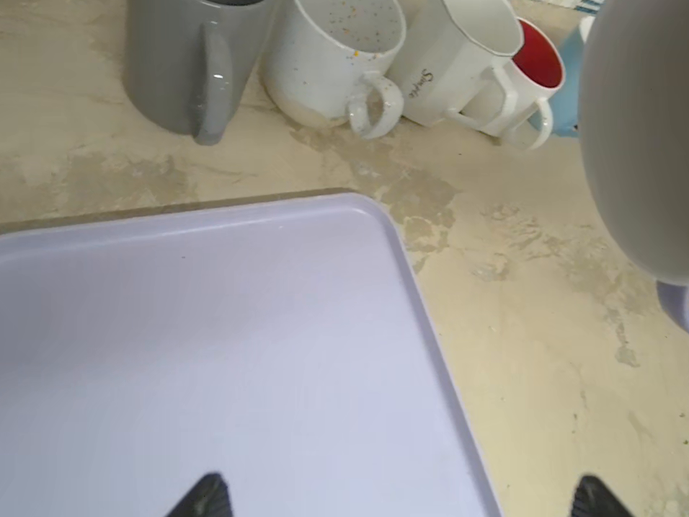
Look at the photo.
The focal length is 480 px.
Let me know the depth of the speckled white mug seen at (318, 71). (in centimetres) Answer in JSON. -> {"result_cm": 33.6}
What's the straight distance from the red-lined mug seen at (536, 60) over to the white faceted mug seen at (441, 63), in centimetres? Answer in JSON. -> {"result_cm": 14.9}
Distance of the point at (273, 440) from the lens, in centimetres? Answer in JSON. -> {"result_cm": 30.0}
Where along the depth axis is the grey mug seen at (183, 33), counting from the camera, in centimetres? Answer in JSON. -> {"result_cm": 27.6}
